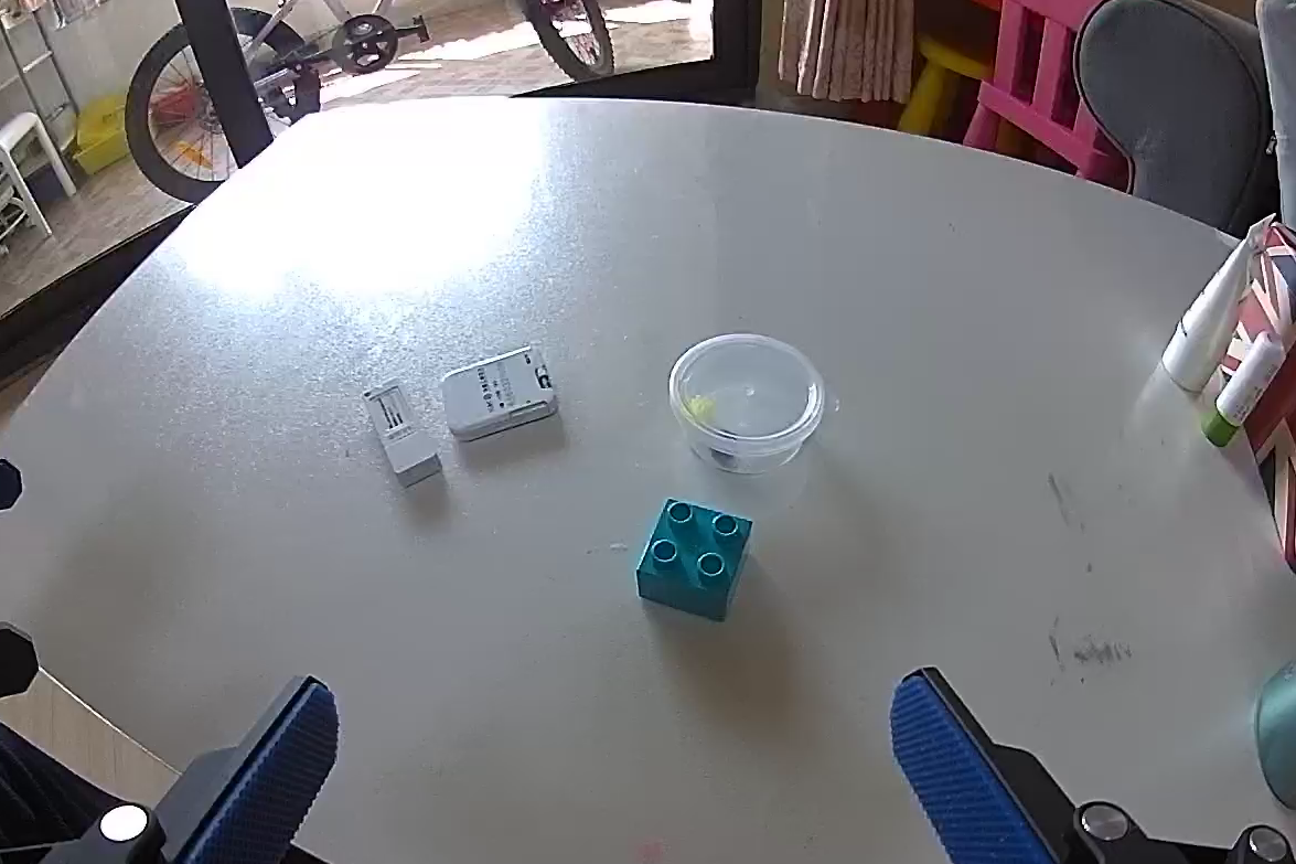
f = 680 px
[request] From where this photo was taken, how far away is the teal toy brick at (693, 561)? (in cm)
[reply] About 22.1 cm.
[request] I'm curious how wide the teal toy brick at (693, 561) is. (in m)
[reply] About 0.032 m.
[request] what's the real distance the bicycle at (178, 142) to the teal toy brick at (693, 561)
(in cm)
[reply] About 174.7 cm.
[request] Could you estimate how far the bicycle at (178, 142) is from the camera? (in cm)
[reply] About 126.0 cm.
